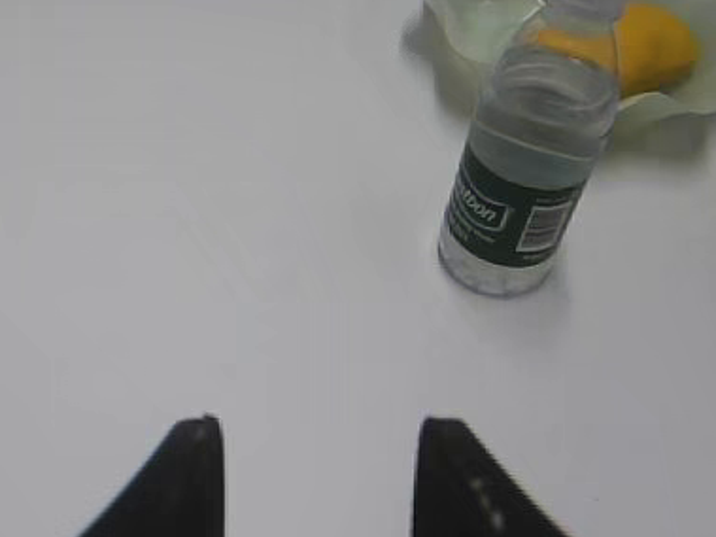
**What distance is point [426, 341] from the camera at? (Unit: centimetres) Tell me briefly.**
The camera is separated from point [426, 341] by 44.5 centimetres.

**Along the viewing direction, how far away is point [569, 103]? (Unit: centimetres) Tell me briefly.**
Point [569, 103] is at a depth of 37.9 centimetres.

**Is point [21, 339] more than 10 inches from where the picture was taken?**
Yes.

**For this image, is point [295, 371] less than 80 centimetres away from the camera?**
Yes.

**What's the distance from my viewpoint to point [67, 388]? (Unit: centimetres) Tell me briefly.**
In this image, the depth of point [67, 388] is roughly 40.0 centimetres.

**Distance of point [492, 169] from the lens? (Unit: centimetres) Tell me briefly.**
The z-distance from the camera to point [492, 169] is 40.7 centimetres.

